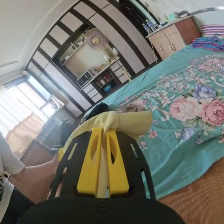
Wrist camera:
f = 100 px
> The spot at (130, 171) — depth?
approx. 6.5cm
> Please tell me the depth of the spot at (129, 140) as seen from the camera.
approx. 9.5cm
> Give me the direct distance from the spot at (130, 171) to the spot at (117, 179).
approx. 1.2cm
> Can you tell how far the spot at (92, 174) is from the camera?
approx. 6.1cm
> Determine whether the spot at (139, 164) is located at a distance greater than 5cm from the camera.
yes
